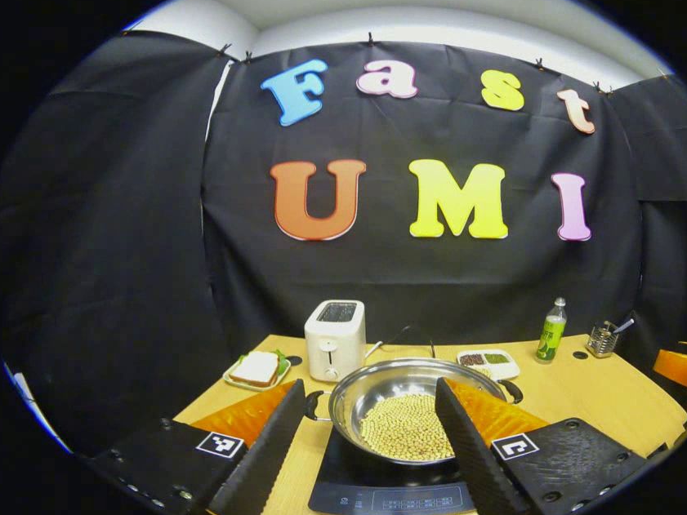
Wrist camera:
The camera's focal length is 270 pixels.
Q1. Find the depth of point (296,207). Use inches. Return JSON.
A1. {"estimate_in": 32.6}

Q2. From the camera, how far is point (458,272), in inches? Return JSON.
A2. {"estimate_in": 30.9}

Q3. At what distance from the camera does point (250,133) appear, in inches? Return JSON.
A3. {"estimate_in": 32.3}

Q4. How long would a straight line from point (458,272) to point (250,133) be, in inches? Return JSON.
A4. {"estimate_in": 36.4}

Q5. I want to know how far point (458,213) is from the camera. Use inches. Return JSON.
A5. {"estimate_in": 30.0}

